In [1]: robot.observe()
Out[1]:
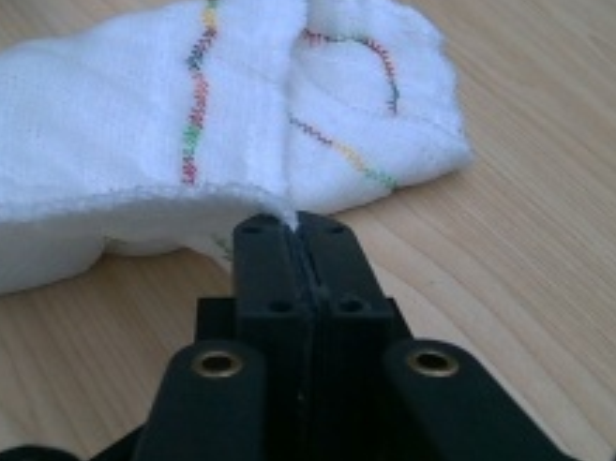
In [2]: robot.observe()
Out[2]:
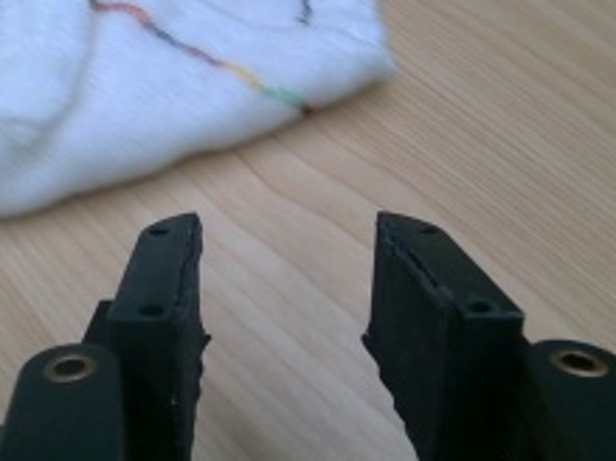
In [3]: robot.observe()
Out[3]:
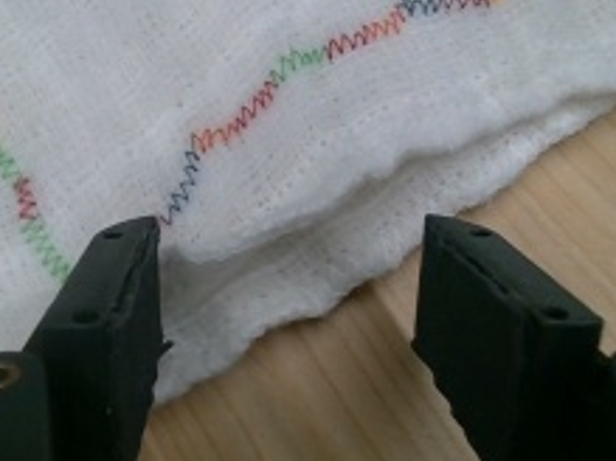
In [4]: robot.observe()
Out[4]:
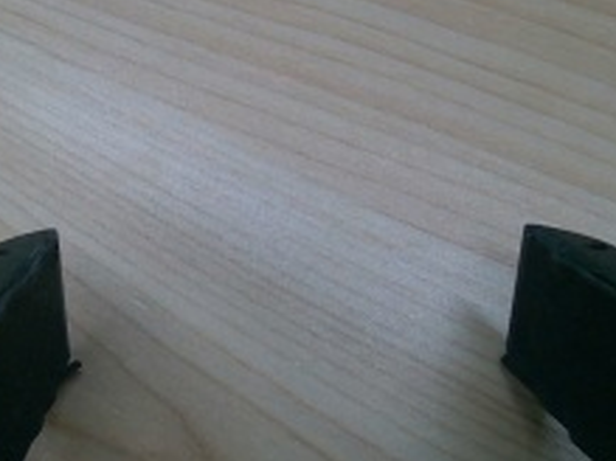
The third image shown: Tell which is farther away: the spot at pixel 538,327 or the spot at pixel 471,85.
Given the spot at pixel 538,327 and the spot at pixel 471,85, the farther one from the lens is the spot at pixel 471,85.
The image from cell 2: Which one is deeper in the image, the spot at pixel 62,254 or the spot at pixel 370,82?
Between the spot at pixel 370,82 and the spot at pixel 62,254, the more distant from the lens is the spot at pixel 370,82.
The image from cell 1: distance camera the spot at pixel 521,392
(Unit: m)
Relative to the camera, the spot at pixel 521,392 sits at a depth of 0.186 metres.
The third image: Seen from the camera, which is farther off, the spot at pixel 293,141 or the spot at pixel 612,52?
In terms of distance to the camera, between the spot at pixel 293,141 and the spot at pixel 612,52 the larger belongs to the spot at pixel 612,52.
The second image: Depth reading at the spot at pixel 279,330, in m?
The photo places the spot at pixel 279,330 at a depth of 0.149 metres.
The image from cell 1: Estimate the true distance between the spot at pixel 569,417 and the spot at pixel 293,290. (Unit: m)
The vector from the spot at pixel 569,417 to the spot at pixel 293,290 has a length of 0.137 metres.
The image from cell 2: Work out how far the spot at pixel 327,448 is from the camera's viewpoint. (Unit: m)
Along the camera's viewing axis, the spot at pixel 327,448 is 0.137 metres out.
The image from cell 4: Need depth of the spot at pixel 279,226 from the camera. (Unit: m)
The depth of the spot at pixel 279,226 is 0.116 metres.
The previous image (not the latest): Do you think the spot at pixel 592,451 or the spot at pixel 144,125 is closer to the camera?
Between the spot at pixel 592,451 and the spot at pixel 144,125, the lens is nearest to the spot at pixel 592,451.
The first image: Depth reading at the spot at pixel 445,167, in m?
Seen from the camera, the spot at pixel 445,167 lies at a depth of 0.210 metres.
